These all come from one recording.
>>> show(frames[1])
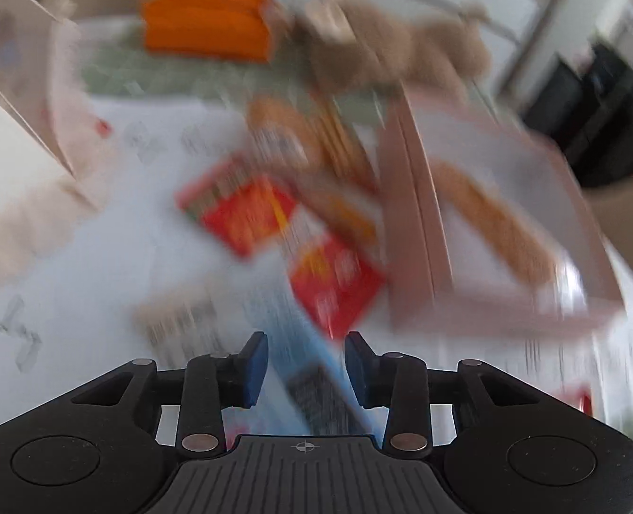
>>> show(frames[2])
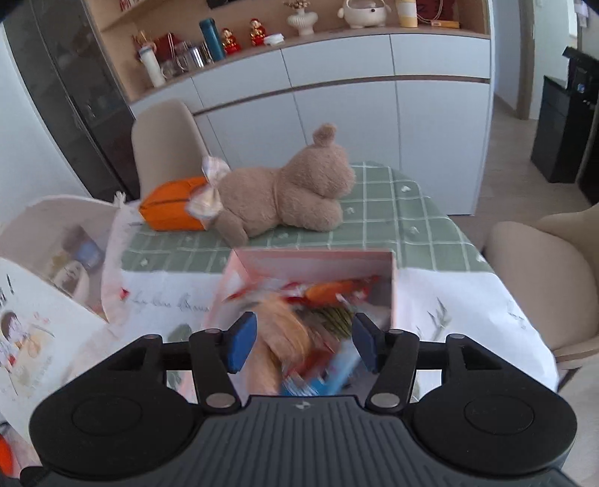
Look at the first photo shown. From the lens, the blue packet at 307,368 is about 19.8 cm away.
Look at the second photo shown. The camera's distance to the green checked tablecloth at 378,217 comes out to 41.7 cm.
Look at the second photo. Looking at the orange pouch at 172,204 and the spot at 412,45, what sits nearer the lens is the orange pouch at 172,204.
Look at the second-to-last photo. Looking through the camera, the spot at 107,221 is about 21.6 cm away.
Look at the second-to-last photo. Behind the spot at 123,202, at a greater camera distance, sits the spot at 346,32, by 7.0 cm.
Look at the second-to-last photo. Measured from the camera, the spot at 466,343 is 23.2 cm away.
